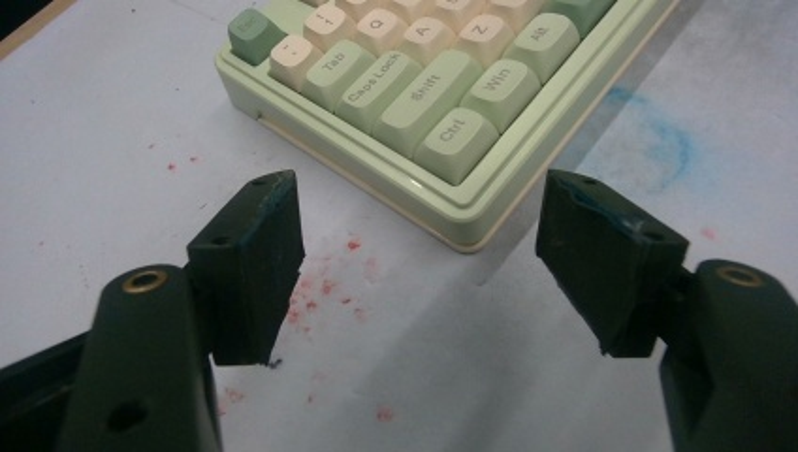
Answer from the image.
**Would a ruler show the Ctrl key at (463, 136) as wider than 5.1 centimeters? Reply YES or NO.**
NO

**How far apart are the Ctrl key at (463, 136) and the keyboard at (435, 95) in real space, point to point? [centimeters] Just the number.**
1.9

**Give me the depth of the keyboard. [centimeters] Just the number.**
13.2

